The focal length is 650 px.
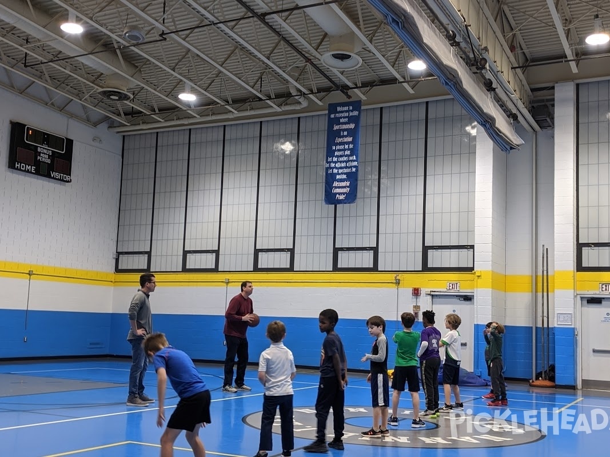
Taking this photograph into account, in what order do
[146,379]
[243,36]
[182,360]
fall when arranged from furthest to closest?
[243,36]
[146,379]
[182,360]

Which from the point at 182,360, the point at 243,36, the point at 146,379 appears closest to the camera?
the point at 182,360

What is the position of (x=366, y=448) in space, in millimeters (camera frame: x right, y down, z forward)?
(724, 2582, 7662)

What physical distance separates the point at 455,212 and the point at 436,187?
93 centimetres

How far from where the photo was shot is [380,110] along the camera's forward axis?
19.6m

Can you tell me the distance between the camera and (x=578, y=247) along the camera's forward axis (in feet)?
56.0

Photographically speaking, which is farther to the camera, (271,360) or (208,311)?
(208,311)

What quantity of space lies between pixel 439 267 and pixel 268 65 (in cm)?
721

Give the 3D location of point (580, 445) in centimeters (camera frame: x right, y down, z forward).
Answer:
(350, 277, 829)

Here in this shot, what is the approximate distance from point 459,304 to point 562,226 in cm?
339

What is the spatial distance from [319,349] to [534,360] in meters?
5.95

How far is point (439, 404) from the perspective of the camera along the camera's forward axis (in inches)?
483

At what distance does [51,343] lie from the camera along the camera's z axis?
67.7 feet

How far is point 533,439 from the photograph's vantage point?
861cm

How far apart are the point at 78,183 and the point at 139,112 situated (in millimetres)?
3348

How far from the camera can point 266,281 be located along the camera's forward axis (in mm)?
20371

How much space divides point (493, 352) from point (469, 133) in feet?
25.9

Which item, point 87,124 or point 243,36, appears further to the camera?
point 87,124

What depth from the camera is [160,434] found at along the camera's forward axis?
8.04 m

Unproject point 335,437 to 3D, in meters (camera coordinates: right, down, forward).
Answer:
(0.36, 2.46, 7.70)

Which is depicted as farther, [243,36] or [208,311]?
[208,311]

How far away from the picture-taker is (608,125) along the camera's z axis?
17.1 m

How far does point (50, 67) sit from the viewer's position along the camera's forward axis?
1938 centimetres
